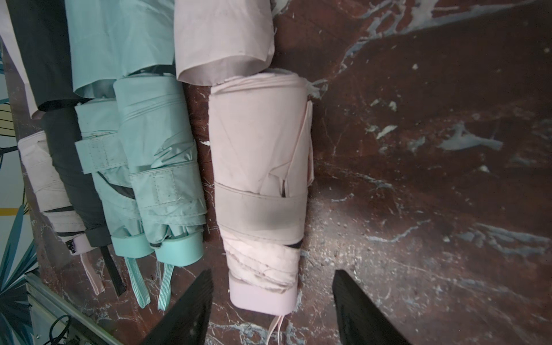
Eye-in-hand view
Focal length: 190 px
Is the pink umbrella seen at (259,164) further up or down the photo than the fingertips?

Up

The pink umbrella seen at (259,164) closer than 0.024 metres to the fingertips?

No

